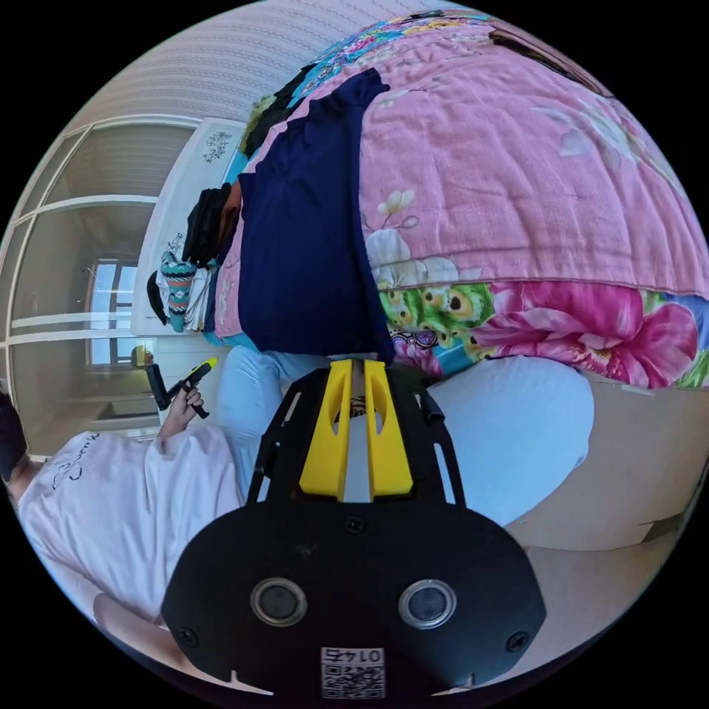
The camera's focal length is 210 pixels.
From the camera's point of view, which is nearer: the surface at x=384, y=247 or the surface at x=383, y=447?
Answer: the surface at x=383, y=447
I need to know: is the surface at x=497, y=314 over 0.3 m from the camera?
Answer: no
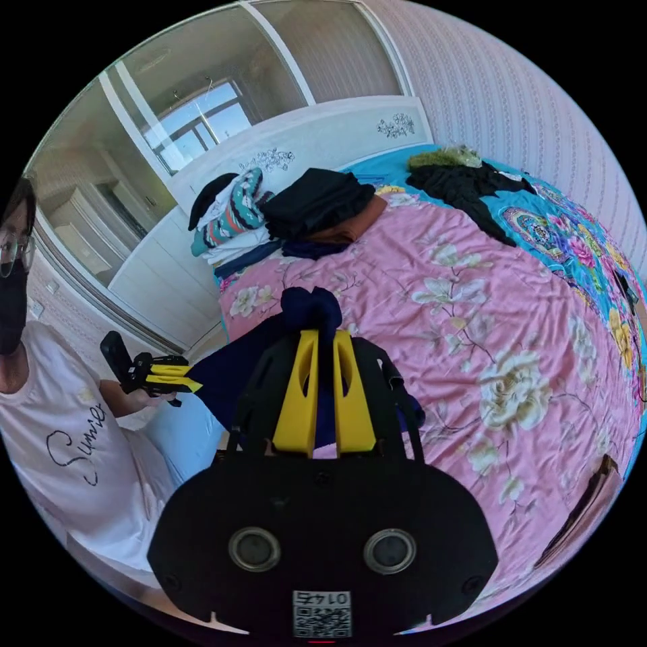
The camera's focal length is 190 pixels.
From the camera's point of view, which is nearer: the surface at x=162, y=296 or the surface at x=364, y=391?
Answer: the surface at x=364, y=391
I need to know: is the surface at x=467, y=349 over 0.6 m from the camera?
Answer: no
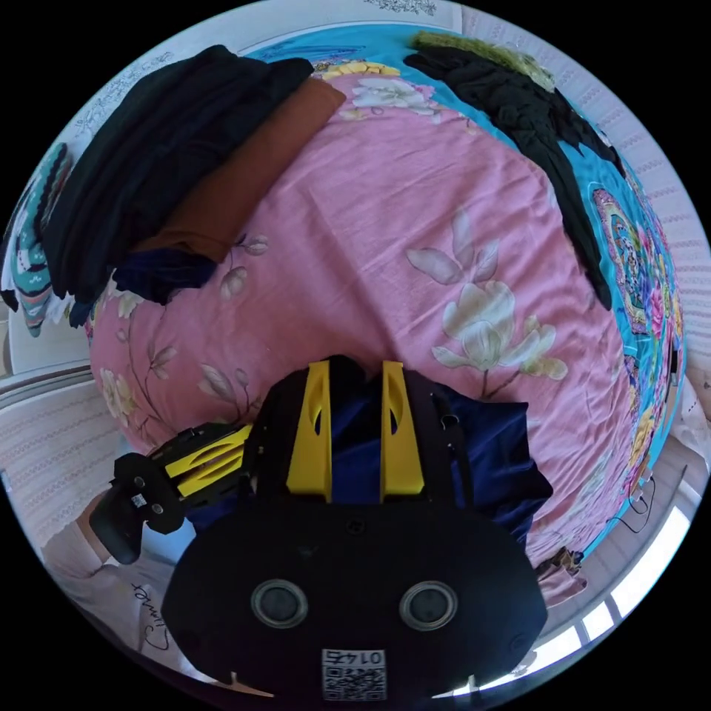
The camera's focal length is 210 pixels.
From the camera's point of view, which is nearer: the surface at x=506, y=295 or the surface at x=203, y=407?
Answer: the surface at x=506, y=295
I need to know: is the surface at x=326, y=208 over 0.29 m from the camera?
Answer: no
